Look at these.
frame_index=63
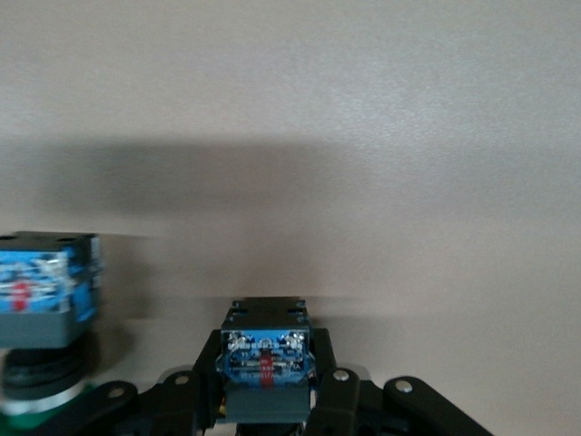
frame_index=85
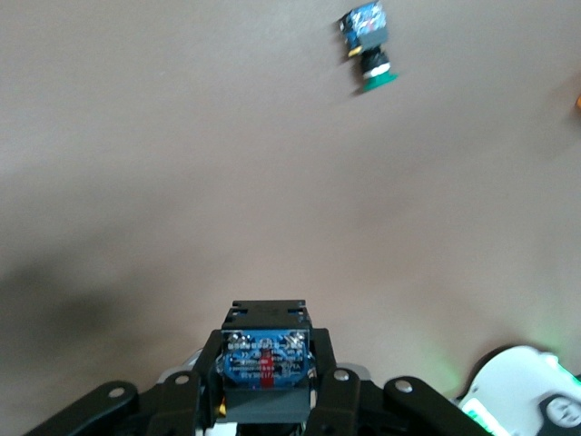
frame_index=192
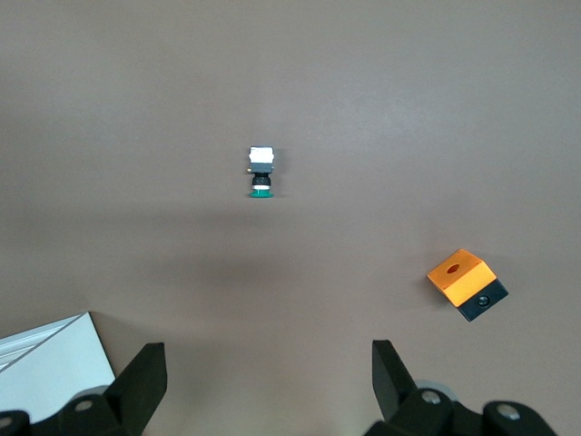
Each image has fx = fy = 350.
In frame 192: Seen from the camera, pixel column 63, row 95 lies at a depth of 562mm.
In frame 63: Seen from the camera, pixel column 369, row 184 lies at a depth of 158mm.
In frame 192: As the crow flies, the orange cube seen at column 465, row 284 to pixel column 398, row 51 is 363mm.
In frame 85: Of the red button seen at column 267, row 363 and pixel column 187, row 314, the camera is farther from pixel column 187, row 314.
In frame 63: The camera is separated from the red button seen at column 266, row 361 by 131mm.
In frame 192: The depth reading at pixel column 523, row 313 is 592mm.
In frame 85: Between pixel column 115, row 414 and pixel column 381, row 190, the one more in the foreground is pixel column 115, row 414.
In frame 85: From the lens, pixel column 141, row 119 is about 348mm away.
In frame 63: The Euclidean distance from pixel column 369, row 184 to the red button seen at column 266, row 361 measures 86mm.
